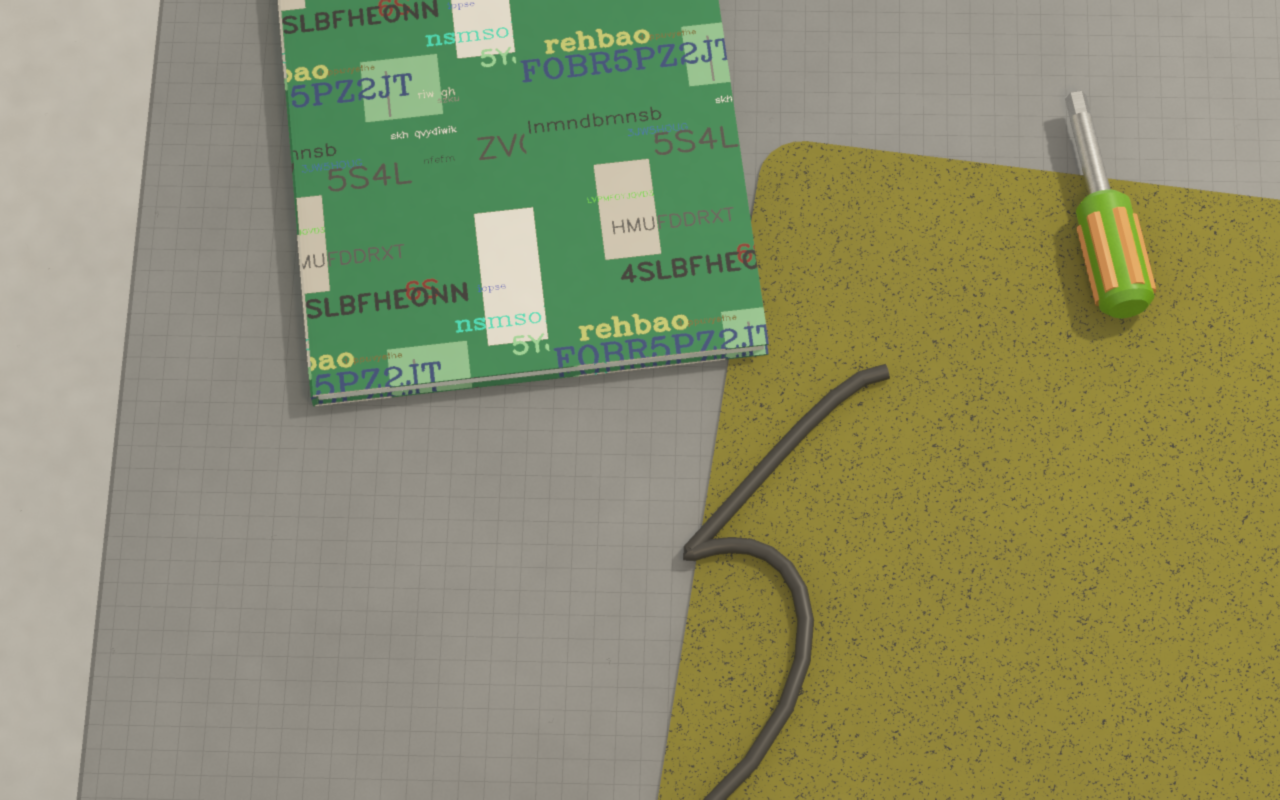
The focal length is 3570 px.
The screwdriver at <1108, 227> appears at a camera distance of 133 cm.
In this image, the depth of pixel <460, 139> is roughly 137 cm.
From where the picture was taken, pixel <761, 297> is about 133 cm away.
